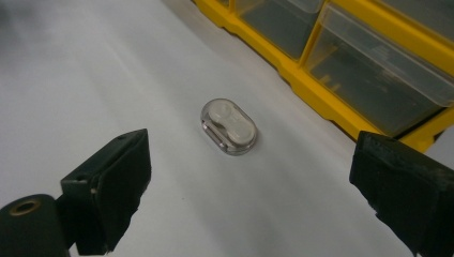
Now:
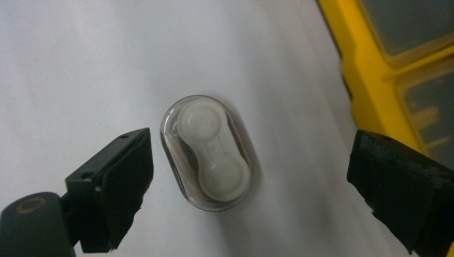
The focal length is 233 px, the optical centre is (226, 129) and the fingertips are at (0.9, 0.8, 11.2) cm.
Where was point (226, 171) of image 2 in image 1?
[241, 127]
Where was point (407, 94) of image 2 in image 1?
[311, 72]
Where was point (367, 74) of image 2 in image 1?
[291, 69]
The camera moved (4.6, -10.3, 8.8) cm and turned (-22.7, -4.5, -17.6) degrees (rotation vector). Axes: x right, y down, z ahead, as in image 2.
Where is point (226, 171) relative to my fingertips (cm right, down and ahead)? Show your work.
Match in image 1: (241, 127)
Lens distortion: small
Corrected for the turn = (241, 127) rotated by (22.7, 4.5, 17.6) degrees = (276, 39)
Disparity in y = 39 - 171 = -132 px
Pixels from centre = 39 - 129 = -90 px
Depth = (focal length * move down - pixels from centre * move ahead) / disparity = (233 * (-10.3) - (-90) * 8.8) / (-132) = (-2399.9 - (-792)) / (-132) = -1607.9 / (-132) = 12.2 cm
Right of the camera = (x - centre x) * depth / focal length = (226 - 226) * 12.2 / 233 = 0.0 cm
Down from the camera = (y - centre y) * depth / focal length = (171 - 129) * 12.2 / 233 = 2.2 cm
Offset = (right, down, depth) - fingertips = (0.0, 2.2, 12.2) - (0.9, 0.8, 11.2) = (-0.9, 1.4, 1.0) cm
Is that point where the fingertips would close? maybe
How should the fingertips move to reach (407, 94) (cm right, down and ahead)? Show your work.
Match in image 1: (311, 72)
Lens distortion: small
Corrected for the turn = (311, 72) rotated by (22.7, 4.5, 17.6) degrees = (382, -5)
Disparity in y = -5 - 94 = -99 px
Pixels from centre = -5 - 129 = -134 px
Depth = (focal length * move down - pixels from centre * move ahead) / disparity = (233 * (-10.3) - (-134) * 8.8) / (-99) = (-2399.9 - (-1179.2)) / (-99) = -1220.7 / (-99) = 12.3 cm
Right of the camera ≈ 9.7 cm
Down from the camera ≈ -1.8 cm
Offset = (right, down, depth) - fingertips = (9.7, -1.8, 12.3) - (0.9, 0.8, 11.2) = (8.8, -2.6, 1.1) cm
Is that point where the fingertips would close? no
